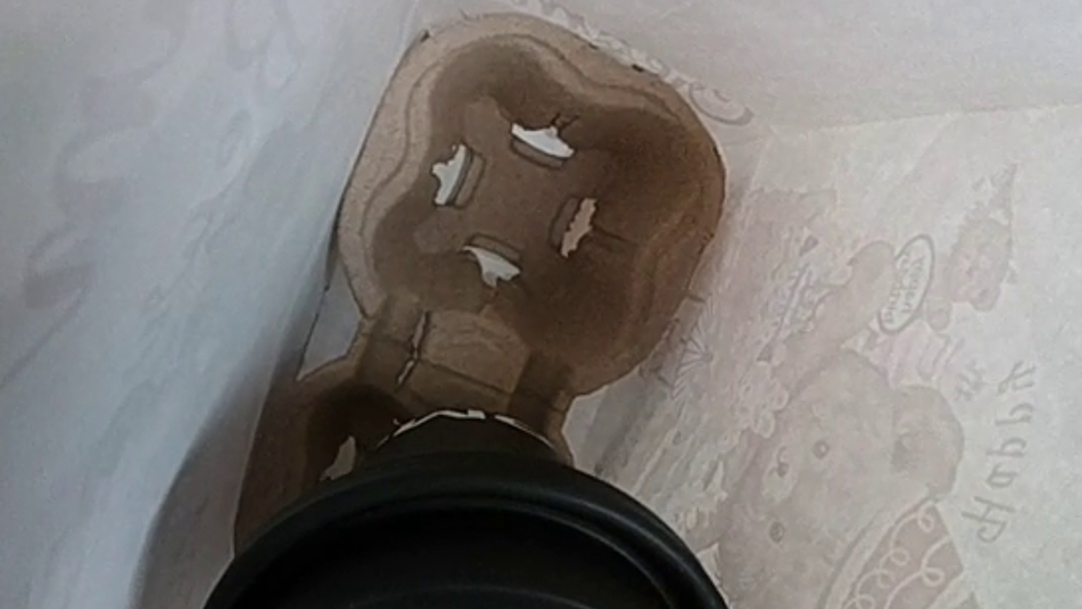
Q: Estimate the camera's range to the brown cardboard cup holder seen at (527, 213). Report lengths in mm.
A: In camera coordinates, the brown cardboard cup holder seen at (527, 213) has a depth of 188 mm.
